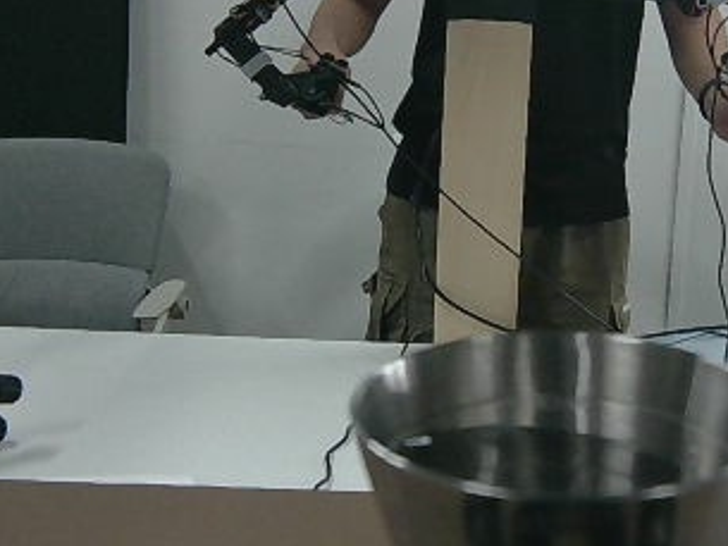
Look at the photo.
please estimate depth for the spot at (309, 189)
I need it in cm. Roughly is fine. ~254 cm
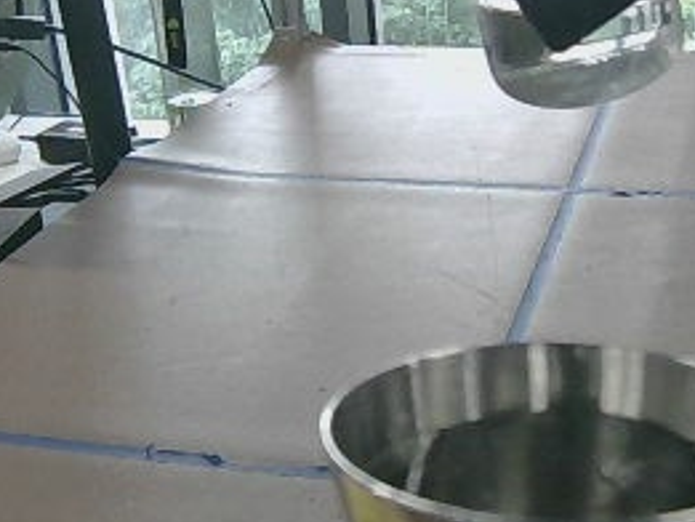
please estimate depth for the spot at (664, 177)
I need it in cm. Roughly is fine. ~99 cm
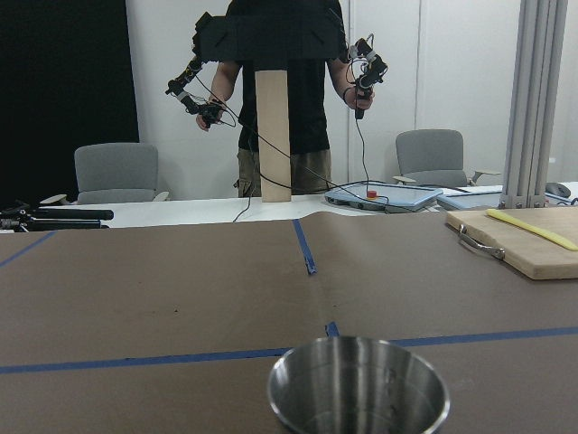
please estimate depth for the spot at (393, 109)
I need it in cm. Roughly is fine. ~258 cm
